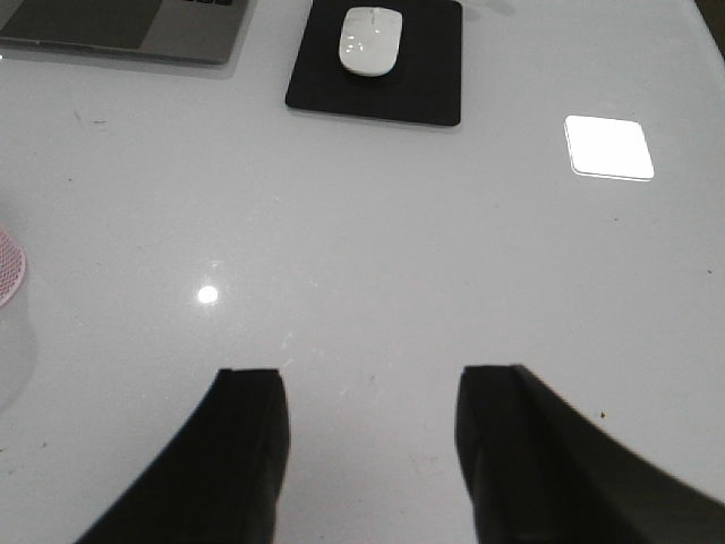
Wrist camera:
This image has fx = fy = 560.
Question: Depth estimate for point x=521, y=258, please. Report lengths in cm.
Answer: Close to 43 cm.

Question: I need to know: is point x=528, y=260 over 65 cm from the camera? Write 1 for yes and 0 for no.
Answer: 0

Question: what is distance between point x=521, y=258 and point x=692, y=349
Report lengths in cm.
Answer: About 13 cm.

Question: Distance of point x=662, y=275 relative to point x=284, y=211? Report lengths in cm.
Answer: Straight line: 30 cm.

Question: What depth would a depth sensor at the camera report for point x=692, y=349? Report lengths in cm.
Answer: About 39 cm from the camera.

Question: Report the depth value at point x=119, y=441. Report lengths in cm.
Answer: Looks like 34 cm.

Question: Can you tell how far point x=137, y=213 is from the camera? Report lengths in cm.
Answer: 44 cm or so.

